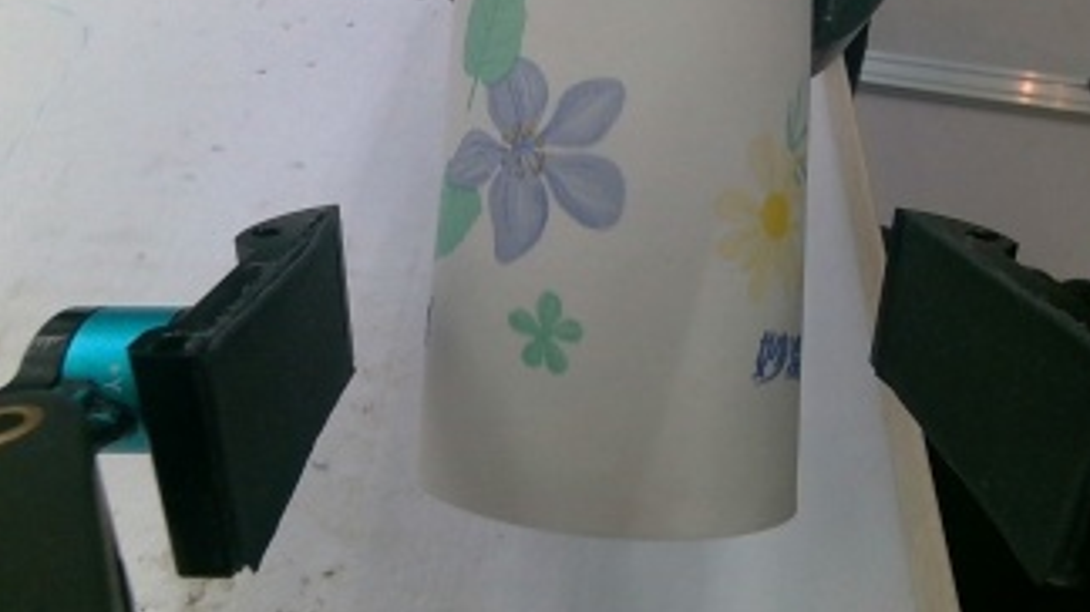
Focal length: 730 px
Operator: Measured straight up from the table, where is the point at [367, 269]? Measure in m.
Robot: ~0.00 m
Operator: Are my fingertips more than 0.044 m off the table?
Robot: yes
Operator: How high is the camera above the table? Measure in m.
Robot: ~0.19 m
